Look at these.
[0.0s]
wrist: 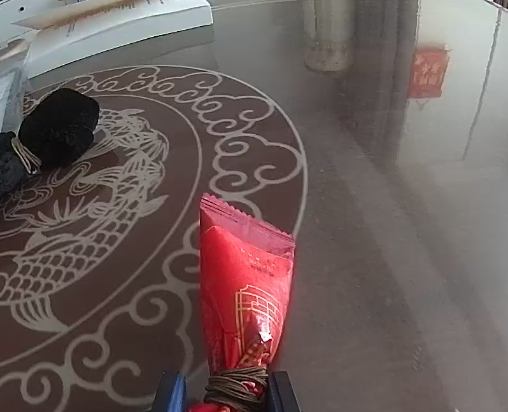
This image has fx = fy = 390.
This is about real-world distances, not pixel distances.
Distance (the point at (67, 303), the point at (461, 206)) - 7.6in
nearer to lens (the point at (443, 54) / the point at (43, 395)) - The point at (43, 395)
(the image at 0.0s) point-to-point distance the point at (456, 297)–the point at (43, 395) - 6.8in
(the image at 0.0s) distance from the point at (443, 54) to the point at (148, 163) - 11.2in
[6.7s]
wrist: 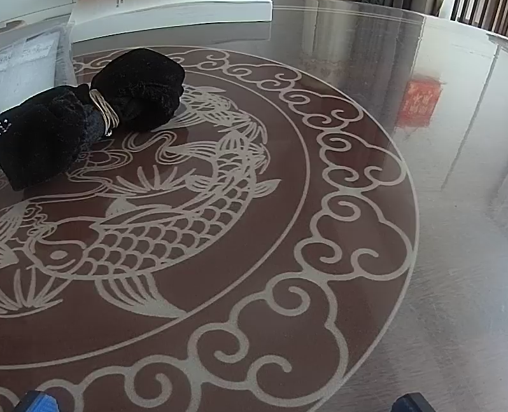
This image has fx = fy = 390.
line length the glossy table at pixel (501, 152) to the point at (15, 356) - 11.9in
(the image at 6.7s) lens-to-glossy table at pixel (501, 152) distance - 9.3in
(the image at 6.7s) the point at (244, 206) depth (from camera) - 6.7in
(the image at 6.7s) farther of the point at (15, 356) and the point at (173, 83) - The point at (173, 83)
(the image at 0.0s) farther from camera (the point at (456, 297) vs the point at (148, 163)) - The point at (148, 163)
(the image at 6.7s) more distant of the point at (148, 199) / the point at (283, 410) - The point at (148, 199)
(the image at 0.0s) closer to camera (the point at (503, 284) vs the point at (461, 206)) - The point at (503, 284)
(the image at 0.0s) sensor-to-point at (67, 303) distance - 6.0in
